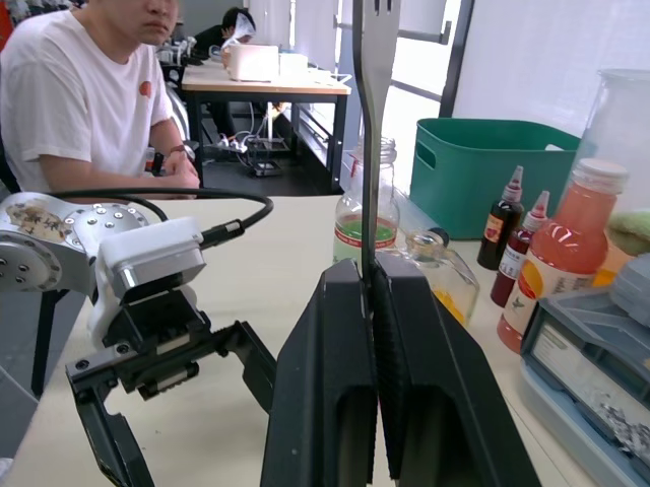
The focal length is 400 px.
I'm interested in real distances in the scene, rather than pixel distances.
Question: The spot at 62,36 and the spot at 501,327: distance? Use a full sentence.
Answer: The estimated distance from the spot at 501,327 to the spot at 62,36 is 97.0 centimeters.

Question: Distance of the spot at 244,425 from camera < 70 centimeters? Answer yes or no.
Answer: Yes.

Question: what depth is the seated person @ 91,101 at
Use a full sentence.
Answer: Seen from the camera, the seated person @ 91,101 lies at a depth of 86.7 centimeters.

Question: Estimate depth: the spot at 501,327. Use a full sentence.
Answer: The z-distance from the camera to the spot at 501,327 is 42.4 centimeters.

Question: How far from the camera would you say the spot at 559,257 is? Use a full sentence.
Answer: The spot at 559,257 appears at a camera distance of 35.7 centimeters.

